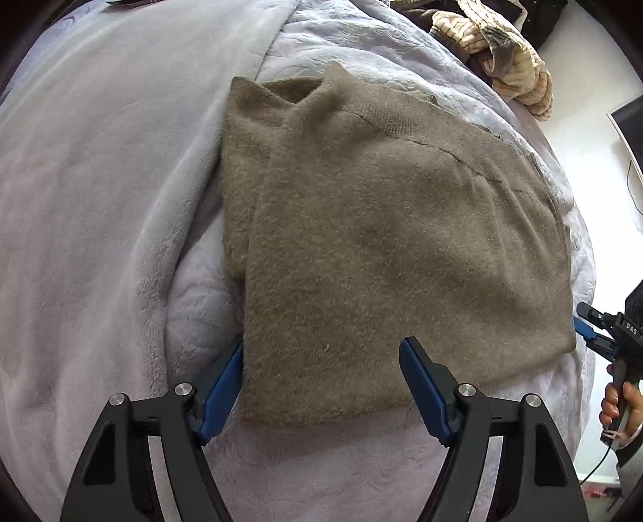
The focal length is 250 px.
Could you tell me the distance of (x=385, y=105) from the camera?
16.9cm

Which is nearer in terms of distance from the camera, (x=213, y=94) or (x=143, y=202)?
(x=143, y=202)

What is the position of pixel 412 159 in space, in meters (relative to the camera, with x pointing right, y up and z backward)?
(0.066, 0.085, -0.161)

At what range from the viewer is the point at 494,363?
0.506 feet

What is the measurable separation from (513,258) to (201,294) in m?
0.25

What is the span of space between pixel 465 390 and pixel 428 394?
0.01 metres

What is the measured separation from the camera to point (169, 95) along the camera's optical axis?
139 mm

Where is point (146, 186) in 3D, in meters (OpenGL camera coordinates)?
(-0.117, 0.058, -0.126)

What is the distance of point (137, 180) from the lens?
125 millimetres

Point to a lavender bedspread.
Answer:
[99,200]

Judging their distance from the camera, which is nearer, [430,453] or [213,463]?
[213,463]

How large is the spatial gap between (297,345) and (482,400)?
8.5cm

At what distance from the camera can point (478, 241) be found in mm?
168

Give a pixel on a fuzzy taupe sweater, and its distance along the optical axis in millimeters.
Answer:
(374, 240), 142 millimeters

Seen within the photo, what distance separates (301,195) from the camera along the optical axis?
0.13m

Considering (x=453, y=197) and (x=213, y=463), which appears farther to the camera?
(x=453, y=197)

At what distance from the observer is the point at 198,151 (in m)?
0.14

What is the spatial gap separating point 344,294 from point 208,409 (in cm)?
8.7

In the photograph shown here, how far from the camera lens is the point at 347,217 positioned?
0.456ft
